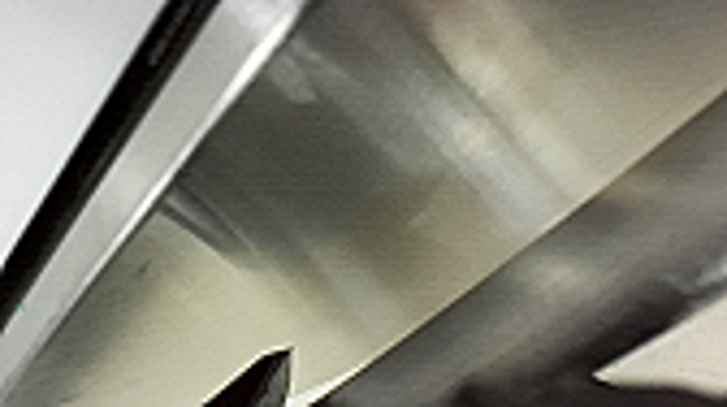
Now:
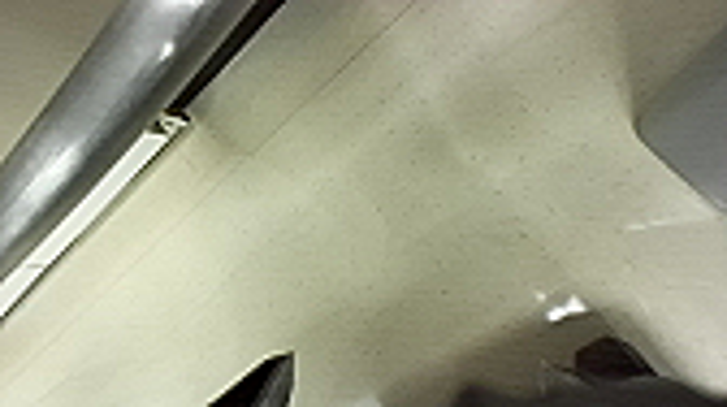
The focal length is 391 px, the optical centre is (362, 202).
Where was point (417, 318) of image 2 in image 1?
out of view
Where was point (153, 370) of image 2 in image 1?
out of view
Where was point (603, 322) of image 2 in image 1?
out of view
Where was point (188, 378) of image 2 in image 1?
out of view
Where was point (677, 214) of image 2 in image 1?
out of view
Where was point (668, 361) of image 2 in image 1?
out of view
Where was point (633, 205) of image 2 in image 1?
out of view
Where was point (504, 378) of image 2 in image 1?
out of view
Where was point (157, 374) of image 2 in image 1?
out of view
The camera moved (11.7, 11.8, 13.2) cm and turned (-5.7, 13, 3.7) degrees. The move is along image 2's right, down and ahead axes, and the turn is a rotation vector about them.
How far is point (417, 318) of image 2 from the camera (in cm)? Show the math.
Same point in image 1: out of view, so can't triangulate
Depth ≈ 67.4 cm
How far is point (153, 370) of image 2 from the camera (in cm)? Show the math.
Same point in image 1: out of view, so can't triangulate
Depth ≈ 88.9 cm
